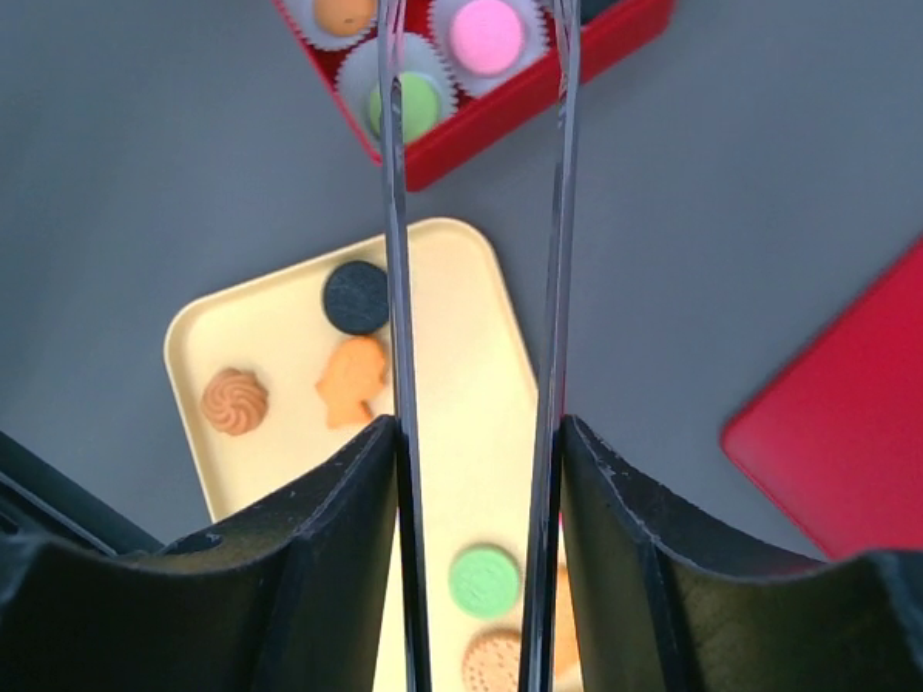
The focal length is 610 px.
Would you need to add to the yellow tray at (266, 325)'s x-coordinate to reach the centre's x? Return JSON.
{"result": "yes"}
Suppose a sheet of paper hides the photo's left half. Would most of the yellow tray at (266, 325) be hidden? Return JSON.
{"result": "yes"}
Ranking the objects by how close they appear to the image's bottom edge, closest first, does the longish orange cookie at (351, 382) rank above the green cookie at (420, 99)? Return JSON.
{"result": "yes"}
